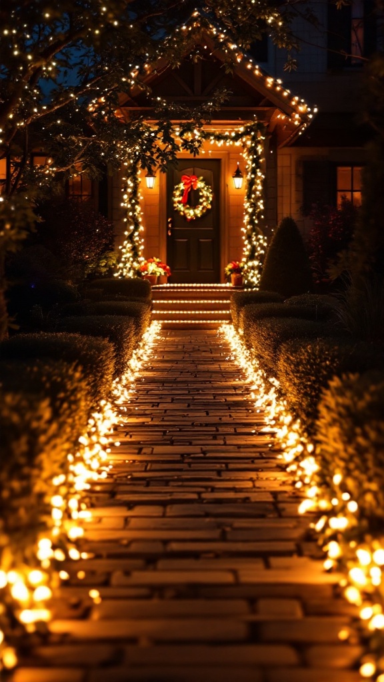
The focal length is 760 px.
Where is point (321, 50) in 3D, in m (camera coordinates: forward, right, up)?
(18.50, 3.14, 7.08)

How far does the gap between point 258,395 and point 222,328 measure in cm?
683

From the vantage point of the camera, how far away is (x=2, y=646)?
9.59 feet

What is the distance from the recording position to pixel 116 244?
1766 cm

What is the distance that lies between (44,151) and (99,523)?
9913mm

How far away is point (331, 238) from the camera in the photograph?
54.5ft

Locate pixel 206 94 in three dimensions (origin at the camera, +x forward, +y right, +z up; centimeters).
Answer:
(1550, 29, 504)

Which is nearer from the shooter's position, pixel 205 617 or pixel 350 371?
pixel 205 617

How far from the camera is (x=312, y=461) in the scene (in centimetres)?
519

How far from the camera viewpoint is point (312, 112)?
54.5 ft

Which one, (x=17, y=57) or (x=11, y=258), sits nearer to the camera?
(x=17, y=57)

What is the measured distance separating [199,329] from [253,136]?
13.9 feet

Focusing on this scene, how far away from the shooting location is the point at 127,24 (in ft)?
27.8

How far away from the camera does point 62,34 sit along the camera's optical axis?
8234mm

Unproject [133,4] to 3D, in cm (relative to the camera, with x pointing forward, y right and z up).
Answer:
(1132, -88, 501)

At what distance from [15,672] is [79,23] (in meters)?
8.27

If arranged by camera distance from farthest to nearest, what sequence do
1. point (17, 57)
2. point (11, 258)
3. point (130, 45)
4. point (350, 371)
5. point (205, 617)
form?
point (11, 258) → point (130, 45) → point (17, 57) → point (350, 371) → point (205, 617)

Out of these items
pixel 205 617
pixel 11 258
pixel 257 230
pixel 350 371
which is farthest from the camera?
pixel 257 230

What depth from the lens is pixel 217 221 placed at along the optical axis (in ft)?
59.1

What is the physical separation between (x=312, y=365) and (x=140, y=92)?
11.7 m

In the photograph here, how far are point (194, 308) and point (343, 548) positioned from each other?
1262 cm

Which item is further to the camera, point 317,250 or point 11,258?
point 317,250

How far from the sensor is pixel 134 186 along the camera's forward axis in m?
16.4
